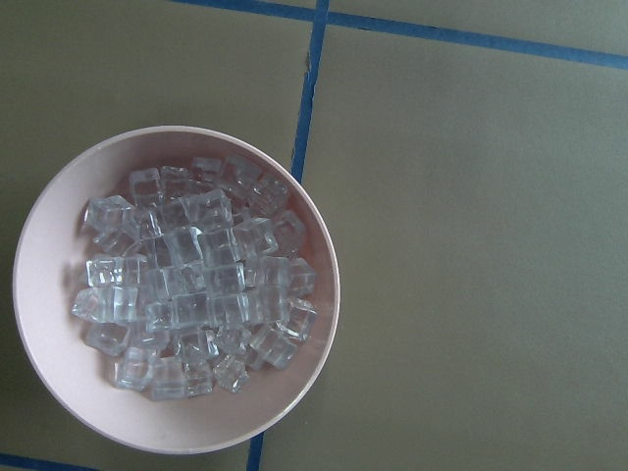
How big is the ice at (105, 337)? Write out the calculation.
Actual span ≈ 3.0 cm
Endpoints: (86, 333), (127, 343)
Apparent span = sqrt((127 - 86)^2 + (343 - 333)^2) = 42 px
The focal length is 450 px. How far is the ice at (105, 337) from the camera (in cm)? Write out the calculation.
Distance = focal length * actual span / apparent span = 450 * 3.0 / 42 = 32.1 cm
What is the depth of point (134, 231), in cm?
32.1
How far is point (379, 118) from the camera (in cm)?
36.7
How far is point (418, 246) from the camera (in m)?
0.372
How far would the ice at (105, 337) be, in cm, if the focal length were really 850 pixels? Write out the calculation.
Distance = focal length * actual span / apparent span = 850 * 3.0 / 42 = 60.7 cm
